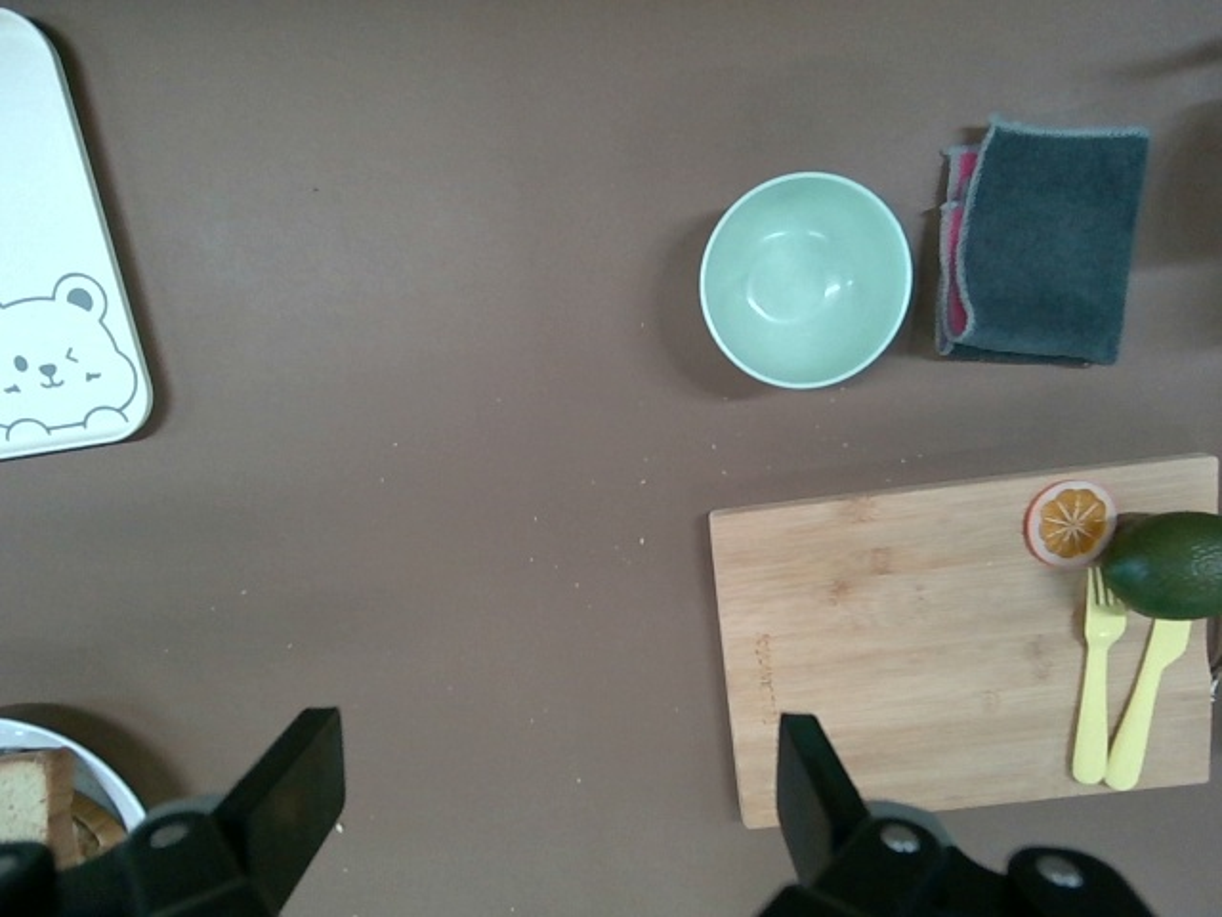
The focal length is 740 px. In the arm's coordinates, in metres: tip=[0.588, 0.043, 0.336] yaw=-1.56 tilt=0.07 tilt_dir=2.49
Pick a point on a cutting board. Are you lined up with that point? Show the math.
Cutting board: at (898, 616)
Where the gripper would land: (615, 466)
Error right in the image: about 0.190 m
Error up in the image: about -0.102 m
Image right, in the arm's axes = (cos(yaw), sin(yaw)) = (cos(-1.56), sin(-1.56)) = (0.011, -1.000)
Image up, in the arm's axes = (-sin(yaw), cos(yaw)) = (1.000, 0.011)
Move = error right * image right + error up * image up = 0.190 * (0.011, -1.000) + (-0.102) * (1.000, 0.011) = (-0.100, -0.191) m
Goal = tip + move = (0.588, 0.043) + (-0.100, -0.191) = (0.488, -0.148) m
Distance to move = sqrt((-0.100)^2 + (-0.191)^2) = 0.216 m
Lined up (within 0.02 m)? 0.216 >= 0.02, so no
